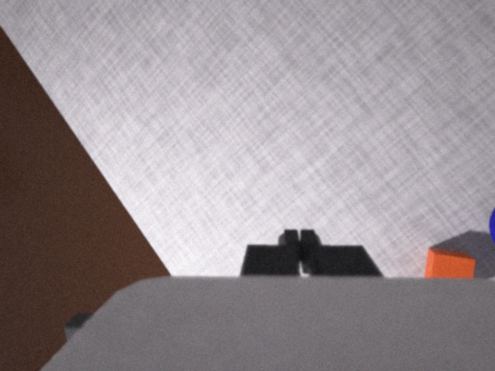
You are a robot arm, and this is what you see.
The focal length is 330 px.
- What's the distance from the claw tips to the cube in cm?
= 18.6
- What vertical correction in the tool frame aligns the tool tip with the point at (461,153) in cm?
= up 2.7
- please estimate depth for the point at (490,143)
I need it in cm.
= 28.9
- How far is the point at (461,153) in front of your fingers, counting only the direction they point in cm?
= 15.9
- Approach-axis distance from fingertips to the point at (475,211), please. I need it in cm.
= 14.5
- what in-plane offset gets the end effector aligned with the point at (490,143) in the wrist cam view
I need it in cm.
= right 17.9; up 3.6
